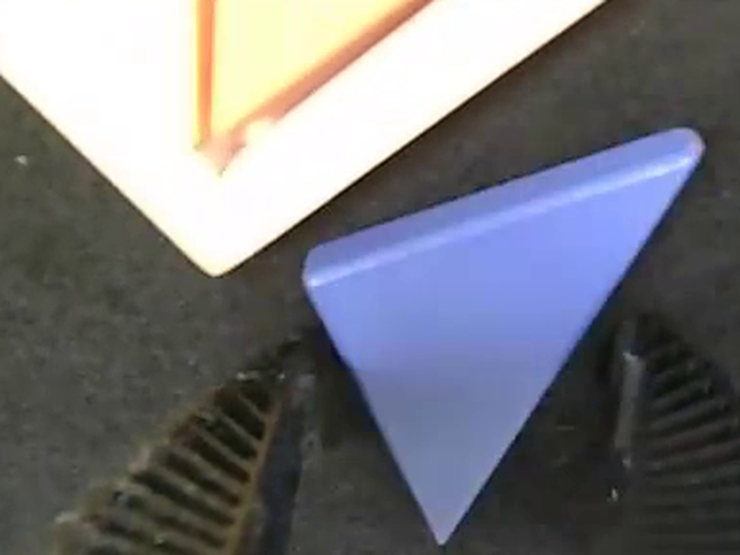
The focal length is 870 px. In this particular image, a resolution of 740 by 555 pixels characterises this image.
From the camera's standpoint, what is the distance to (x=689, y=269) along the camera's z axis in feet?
0.362

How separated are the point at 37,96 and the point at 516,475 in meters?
0.084

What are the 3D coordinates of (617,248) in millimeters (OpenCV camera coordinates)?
(30, -3, 104)

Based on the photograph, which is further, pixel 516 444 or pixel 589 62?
pixel 516 444

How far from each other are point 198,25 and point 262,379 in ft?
0.152

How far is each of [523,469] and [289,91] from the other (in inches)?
2.68

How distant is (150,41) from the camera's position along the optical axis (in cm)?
9.3

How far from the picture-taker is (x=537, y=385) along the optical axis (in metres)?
0.116

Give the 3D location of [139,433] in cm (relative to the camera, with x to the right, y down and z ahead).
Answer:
(-3.4, 2.3, 13.1)

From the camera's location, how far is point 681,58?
9.6 centimetres

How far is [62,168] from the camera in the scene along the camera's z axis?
4.26 inches

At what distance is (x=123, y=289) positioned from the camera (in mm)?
117

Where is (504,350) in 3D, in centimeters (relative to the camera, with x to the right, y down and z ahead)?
(1.7, 0.9, 11.3)

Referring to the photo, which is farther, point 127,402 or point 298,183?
point 127,402

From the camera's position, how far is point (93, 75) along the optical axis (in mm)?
95

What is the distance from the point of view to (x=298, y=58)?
91 millimetres

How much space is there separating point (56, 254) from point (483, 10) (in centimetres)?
6.4

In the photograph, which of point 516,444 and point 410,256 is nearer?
point 410,256

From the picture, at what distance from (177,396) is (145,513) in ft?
0.107

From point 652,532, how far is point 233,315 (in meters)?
0.059

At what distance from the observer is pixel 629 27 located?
0.095 meters
